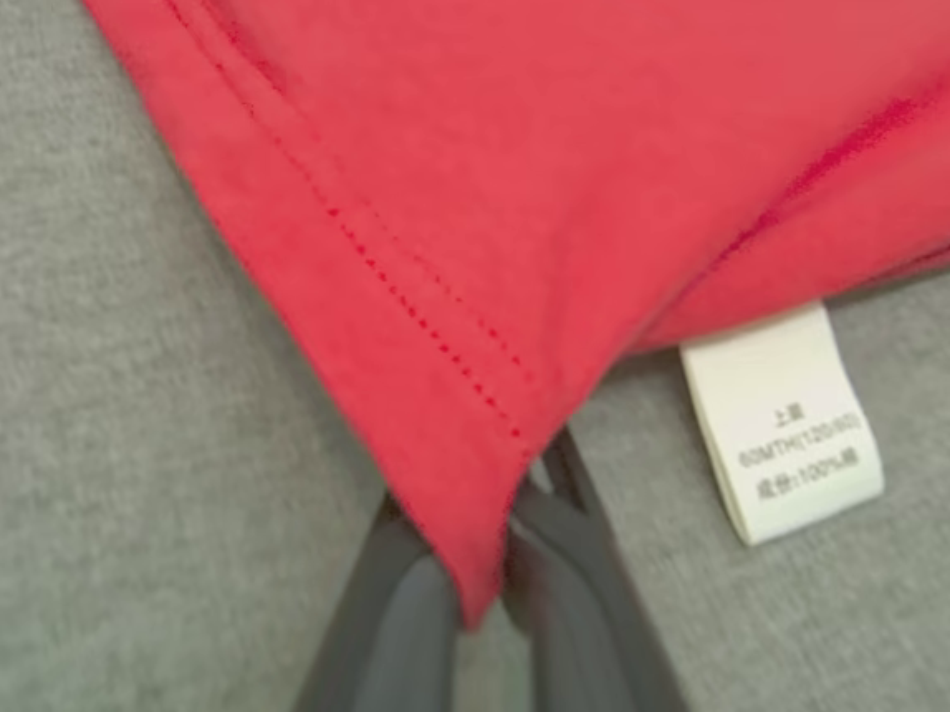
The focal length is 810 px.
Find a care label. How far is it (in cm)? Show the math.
Pixel: (780, 423)
Edge pixels: (752, 324), (816, 521)
Span in pixels = √((816 - 752)² + (521 - 324)²) = 207 px
Real span ≈ 2.9 cm
Depth = focal length × real span / span in pixels = 810 × 2.9 / 207 = 11.3 cm
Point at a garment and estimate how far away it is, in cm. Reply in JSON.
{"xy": [568, 25], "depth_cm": 14.3}
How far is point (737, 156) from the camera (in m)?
0.12
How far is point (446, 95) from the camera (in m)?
0.13
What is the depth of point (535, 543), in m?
0.08
